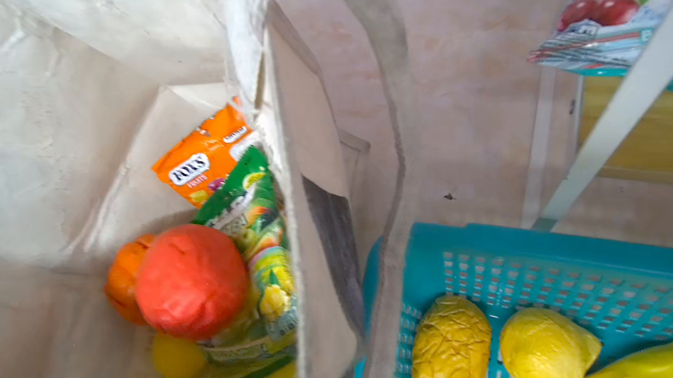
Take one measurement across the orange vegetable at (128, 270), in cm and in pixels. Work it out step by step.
Real span ≈ 5.8 cm
Edges: (123, 317), (132, 242)
Span in the image = √((132 - 123)² + (317 - 242)²) = 76 px
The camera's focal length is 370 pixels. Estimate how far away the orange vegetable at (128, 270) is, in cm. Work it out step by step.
Distance = focal length · real span / span in the image = 370 · 5.8 / 76 = 28.2 cm
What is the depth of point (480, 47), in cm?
40.7
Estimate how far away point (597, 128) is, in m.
0.150
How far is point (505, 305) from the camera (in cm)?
29.6
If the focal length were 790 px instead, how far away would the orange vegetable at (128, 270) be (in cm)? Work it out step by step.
Distance = focal length · real span / span in the image = 790 · 5.8 / 76 = 60.3 cm
